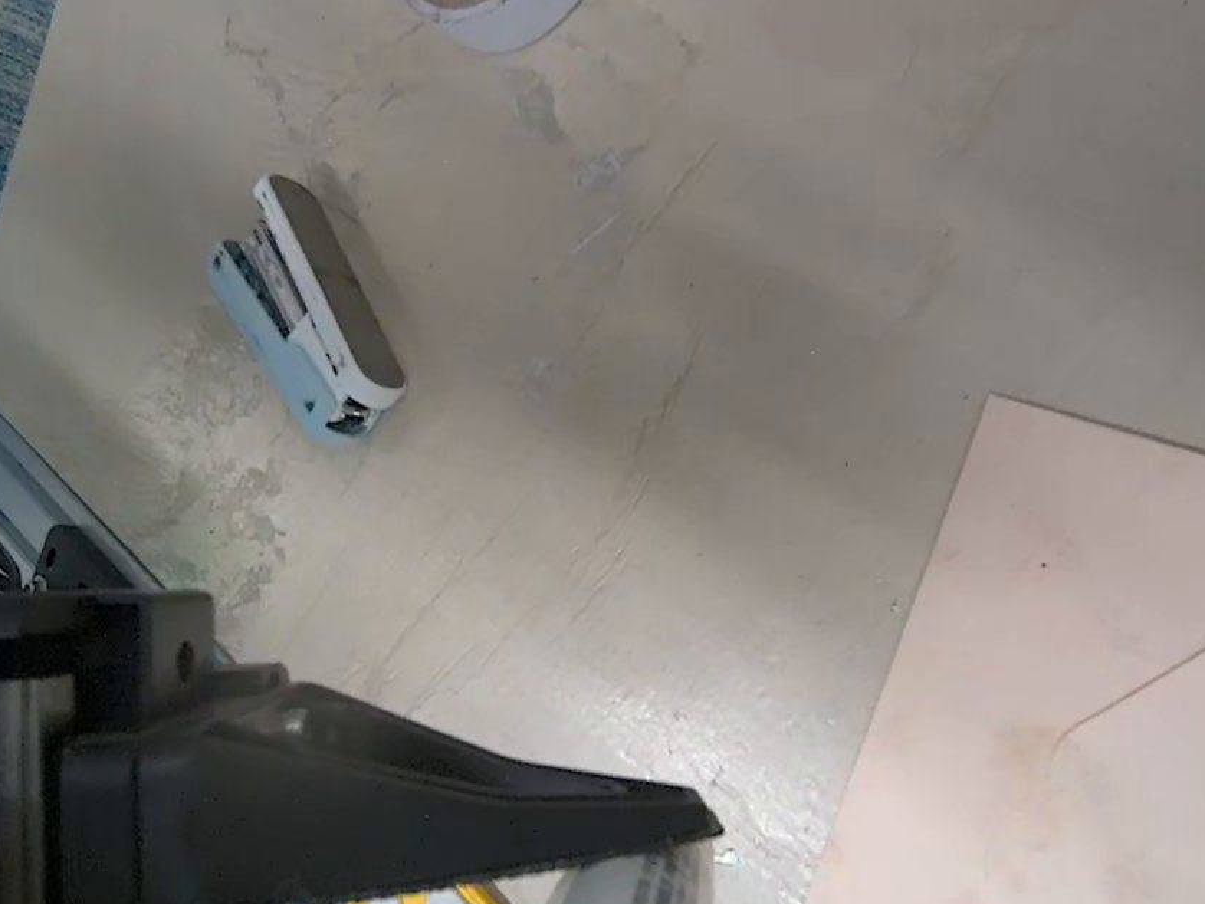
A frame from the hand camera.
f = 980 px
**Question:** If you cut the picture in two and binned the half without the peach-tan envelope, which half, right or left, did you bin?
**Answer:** Left

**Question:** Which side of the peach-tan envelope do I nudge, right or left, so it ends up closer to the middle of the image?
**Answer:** Right

